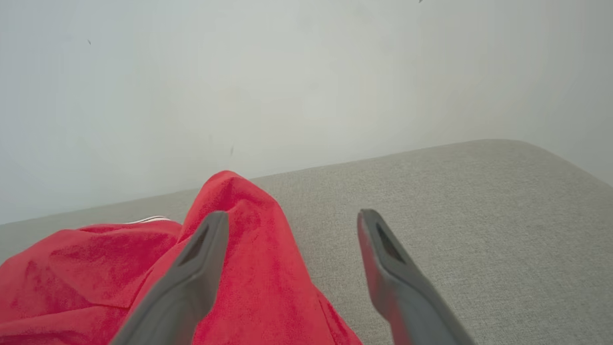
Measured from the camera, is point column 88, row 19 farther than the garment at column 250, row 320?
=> yep
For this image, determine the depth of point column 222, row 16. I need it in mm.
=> I'd estimate 584 mm.
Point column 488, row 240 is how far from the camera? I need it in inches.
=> Close to 11.8 in.
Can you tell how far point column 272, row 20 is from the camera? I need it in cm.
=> It's roughly 58.6 cm from the lens.
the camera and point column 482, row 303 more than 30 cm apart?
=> nope
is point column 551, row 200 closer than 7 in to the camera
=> nope
